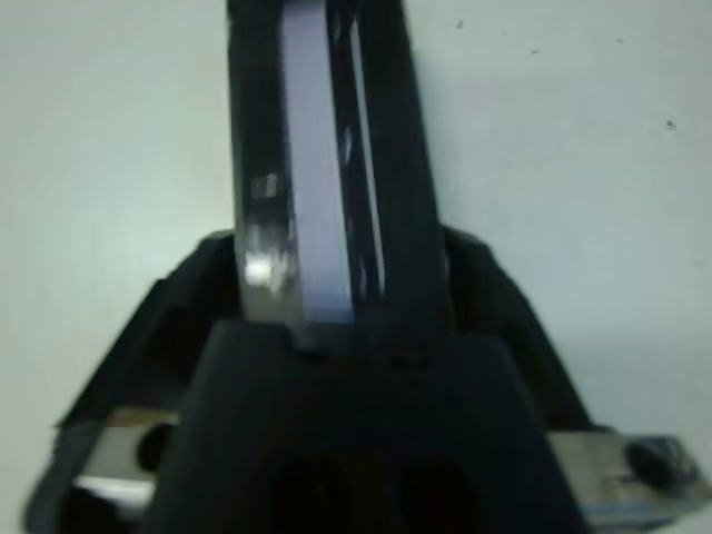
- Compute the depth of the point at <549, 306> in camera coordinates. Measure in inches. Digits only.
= 4.1
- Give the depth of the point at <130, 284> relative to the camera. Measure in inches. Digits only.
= 4.0
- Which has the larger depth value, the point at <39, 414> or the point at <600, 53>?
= point at <600, 53>
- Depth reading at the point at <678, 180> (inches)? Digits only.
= 4.4
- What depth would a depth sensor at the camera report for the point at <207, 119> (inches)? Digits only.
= 4.3
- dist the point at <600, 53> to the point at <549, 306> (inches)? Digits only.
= 3.8
